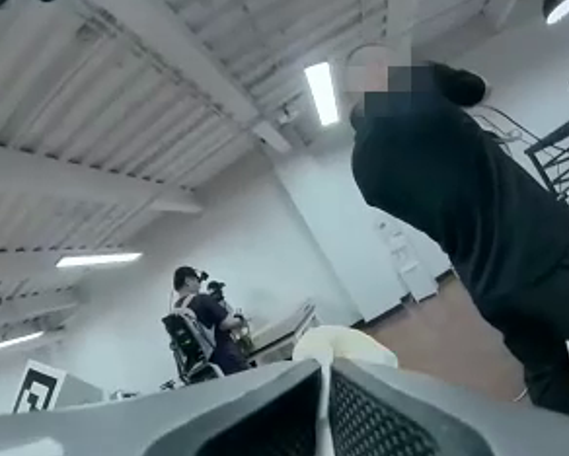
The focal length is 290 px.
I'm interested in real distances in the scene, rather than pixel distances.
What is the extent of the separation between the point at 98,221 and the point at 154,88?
2.198m

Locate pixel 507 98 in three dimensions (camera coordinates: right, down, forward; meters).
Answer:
(2.880, -1.715, 2.985)

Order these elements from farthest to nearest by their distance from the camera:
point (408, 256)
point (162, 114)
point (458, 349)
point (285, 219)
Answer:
point (285, 219) > point (408, 256) > point (162, 114) > point (458, 349)

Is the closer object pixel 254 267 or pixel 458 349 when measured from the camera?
pixel 458 349

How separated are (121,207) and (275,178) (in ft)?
6.906

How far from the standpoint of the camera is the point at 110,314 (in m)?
4.921

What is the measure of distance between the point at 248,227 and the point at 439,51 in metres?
3.644

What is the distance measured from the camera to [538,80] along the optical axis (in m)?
2.819

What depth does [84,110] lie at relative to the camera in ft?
6.670

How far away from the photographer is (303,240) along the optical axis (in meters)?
4.096

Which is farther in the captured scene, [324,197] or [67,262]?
[324,197]

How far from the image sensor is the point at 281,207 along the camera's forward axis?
418.2 cm

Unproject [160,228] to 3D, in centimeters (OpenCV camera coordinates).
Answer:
(-199.1, 2.3, 467.0)

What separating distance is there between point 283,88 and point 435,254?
2.764m

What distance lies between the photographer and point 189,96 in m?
2.552

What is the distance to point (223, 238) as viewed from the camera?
4.397 metres

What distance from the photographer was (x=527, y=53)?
284.9cm

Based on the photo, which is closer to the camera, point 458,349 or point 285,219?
point 458,349

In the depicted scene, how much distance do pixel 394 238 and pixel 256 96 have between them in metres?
2.396

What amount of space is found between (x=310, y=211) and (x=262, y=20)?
93.92 inches

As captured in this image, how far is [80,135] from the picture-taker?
2239 mm

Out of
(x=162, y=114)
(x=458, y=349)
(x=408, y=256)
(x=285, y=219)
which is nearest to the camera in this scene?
(x=458, y=349)

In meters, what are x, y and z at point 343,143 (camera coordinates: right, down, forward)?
(0.785, -1.147, 3.809)
